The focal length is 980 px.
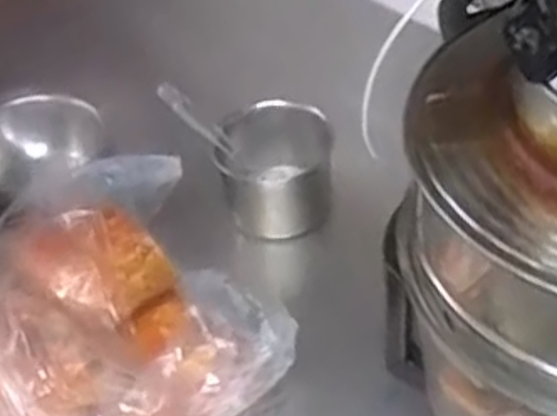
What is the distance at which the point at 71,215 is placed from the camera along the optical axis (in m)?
0.811

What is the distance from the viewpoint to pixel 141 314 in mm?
808

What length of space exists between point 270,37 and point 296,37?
0.032 m

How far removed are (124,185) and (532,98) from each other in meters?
0.408

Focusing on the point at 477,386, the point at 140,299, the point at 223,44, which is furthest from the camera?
the point at 223,44

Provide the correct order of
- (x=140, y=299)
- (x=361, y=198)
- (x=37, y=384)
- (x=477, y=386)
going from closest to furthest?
(x=477, y=386) → (x=37, y=384) → (x=140, y=299) → (x=361, y=198)

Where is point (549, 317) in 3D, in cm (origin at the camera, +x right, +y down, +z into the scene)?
(17.7, 7.2, 64.1)

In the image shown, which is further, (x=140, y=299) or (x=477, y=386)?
(x=140, y=299)

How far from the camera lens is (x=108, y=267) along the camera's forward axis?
798mm

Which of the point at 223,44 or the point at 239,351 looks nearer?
the point at 239,351

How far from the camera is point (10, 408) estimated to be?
775mm

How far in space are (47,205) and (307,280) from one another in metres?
0.252

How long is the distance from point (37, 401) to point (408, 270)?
29.0 cm

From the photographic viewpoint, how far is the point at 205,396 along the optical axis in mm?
738

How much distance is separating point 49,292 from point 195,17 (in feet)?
1.895

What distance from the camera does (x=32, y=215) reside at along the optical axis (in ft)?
2.648

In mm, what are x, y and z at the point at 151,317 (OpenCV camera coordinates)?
(-105, 91, 809)

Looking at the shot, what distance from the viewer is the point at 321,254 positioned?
0.934 meters

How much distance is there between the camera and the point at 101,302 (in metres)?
0.791

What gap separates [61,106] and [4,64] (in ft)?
0.836

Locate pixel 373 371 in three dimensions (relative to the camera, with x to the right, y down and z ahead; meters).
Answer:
(0.080, 0.138, 0.822)

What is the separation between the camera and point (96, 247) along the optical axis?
2.596ft

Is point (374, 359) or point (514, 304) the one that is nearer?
point (514, 304)
